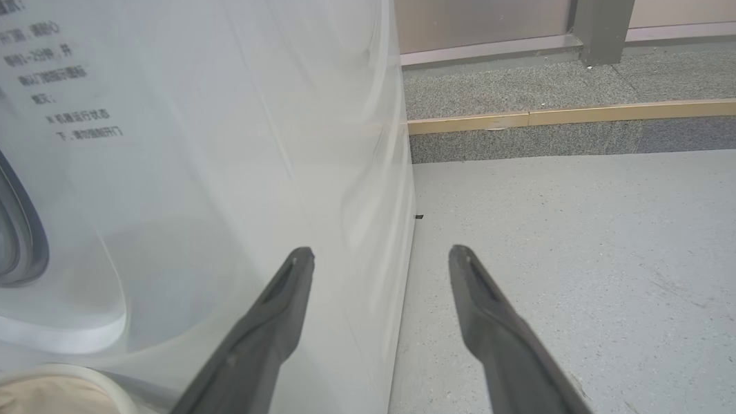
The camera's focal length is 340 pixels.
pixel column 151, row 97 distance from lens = 11.0 centimeters.
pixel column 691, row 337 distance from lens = 43.0 centimeters.
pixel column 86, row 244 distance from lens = 21.1 centimeters.
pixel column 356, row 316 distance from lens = 30.2 centimeters.
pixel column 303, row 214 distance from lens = 20.3 centimeters.
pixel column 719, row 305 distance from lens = 45.2 centimeters.
